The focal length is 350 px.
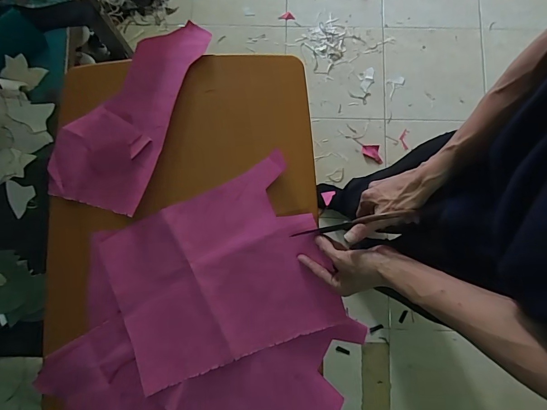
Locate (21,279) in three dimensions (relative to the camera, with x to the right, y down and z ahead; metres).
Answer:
(-0.504, 0.150, 0.698)

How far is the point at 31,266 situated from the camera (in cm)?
70.9

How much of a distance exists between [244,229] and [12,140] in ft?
1.85

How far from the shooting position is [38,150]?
76.9cm

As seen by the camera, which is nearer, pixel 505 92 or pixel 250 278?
pixel 505 92

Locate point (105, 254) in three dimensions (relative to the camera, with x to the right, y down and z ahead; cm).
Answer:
(-29.6, 8.7, 61.5)

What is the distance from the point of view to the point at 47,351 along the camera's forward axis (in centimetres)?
61.8

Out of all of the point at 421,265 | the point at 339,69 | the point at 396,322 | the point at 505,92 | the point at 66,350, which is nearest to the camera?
the point at 505,92

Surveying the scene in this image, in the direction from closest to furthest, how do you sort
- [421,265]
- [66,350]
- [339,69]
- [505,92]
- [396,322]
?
1. [505,92]
2. [421,265]
3. [66,350]
4. [396,322]
5. [339,69]

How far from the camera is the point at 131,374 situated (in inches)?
22.97

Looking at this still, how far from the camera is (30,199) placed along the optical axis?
73.9 centimetres

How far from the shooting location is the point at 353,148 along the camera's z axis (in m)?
1.40

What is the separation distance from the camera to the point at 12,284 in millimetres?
692

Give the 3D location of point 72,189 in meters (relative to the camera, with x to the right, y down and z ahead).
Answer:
(-0.368, -0.029, 0.641)

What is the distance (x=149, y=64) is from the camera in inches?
26.01

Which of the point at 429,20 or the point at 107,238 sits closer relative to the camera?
the point at 107,238

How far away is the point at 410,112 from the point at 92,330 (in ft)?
4.38

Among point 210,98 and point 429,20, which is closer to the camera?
point 210,98

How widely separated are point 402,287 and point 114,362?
0.48 m

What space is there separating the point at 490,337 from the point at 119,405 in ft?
1.82

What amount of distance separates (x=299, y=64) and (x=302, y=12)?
3.336ft

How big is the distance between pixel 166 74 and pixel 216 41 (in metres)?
0.91

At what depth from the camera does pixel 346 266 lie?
49.8cm
